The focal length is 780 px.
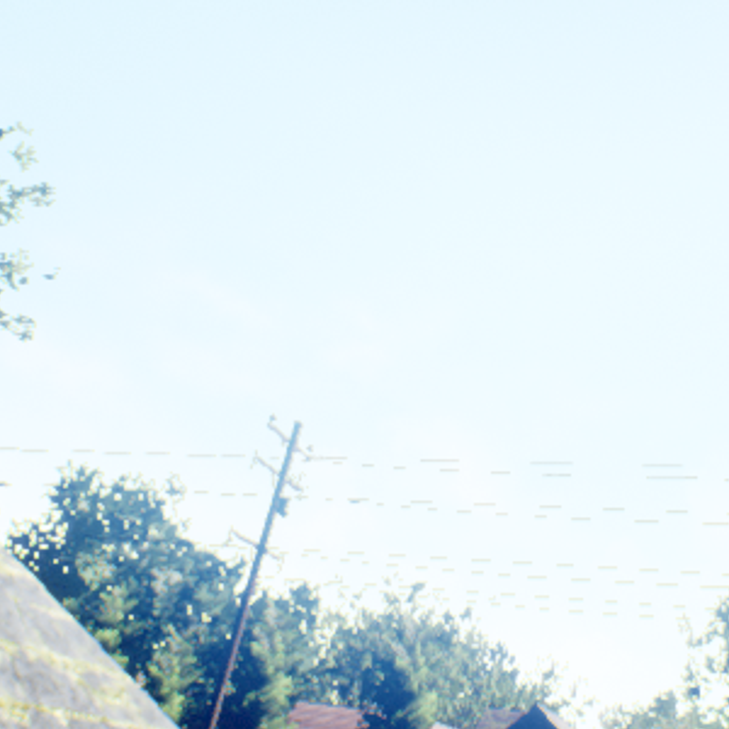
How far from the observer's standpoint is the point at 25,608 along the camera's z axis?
4525 mm

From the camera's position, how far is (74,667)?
446cm

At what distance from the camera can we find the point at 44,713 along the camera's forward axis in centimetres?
397

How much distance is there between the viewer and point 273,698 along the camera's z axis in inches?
1359

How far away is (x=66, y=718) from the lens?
4076 mm

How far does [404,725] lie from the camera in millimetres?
31473

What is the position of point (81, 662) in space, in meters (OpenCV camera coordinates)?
(-1.35, 1.46, 4.55)

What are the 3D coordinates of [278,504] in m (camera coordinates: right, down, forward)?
(-1.70, 3.09, 19.60)

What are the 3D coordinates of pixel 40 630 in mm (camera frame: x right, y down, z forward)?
(-1526, 1270, 4474)

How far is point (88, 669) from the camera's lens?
456cm

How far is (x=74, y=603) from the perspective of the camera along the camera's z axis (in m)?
44.5

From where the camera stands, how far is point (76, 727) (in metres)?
4.08
